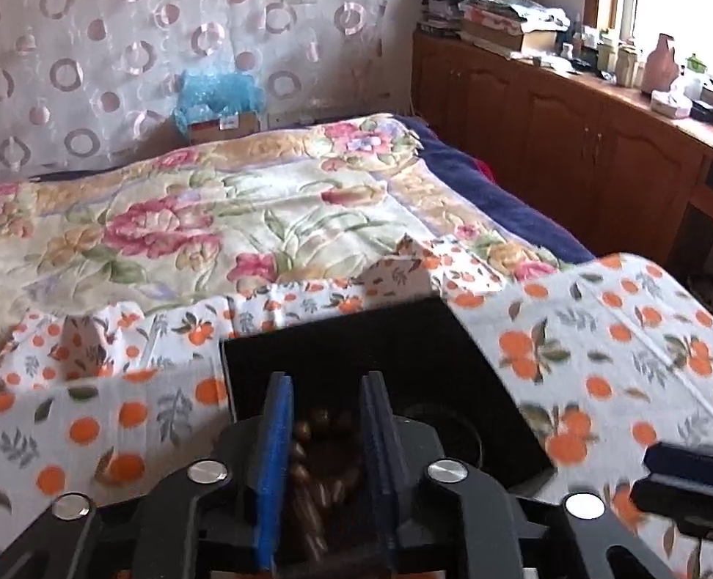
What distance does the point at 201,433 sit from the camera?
0.245 metres

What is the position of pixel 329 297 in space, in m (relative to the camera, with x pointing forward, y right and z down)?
(0.748, -0.044, 0.013)

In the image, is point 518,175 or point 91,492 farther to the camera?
point 518,175

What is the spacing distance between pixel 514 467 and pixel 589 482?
7.2cm

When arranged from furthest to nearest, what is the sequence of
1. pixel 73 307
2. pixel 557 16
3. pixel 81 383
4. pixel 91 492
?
pixel 557 16, pixel 73 307, pixel 81 383, pixel 91 492

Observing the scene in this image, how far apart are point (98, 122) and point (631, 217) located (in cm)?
207.3

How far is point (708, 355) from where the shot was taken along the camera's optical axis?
297 mm

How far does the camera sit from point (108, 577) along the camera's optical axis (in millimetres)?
56

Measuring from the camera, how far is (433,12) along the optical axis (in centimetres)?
185.0

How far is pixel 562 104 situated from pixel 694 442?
1.423 m

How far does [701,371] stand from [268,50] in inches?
77.66

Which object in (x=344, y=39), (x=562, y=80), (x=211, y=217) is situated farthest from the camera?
(x=344, y=39)

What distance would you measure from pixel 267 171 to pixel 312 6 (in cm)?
106.9

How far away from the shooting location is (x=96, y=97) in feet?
5.069

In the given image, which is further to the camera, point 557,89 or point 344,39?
point 344,39

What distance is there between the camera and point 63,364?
564 millimetres

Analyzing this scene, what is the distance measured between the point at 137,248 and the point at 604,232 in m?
1.393

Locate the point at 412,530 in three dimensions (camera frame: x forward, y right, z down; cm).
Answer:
(7.0, 1.0, 4.2)

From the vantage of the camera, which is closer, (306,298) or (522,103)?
(306,298)

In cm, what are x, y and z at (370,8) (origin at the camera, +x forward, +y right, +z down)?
(178.4, 8.4, -128.5)

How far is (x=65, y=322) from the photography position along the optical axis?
23.14 inches

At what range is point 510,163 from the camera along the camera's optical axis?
1.691m

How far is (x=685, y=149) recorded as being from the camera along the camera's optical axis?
978 millimetres
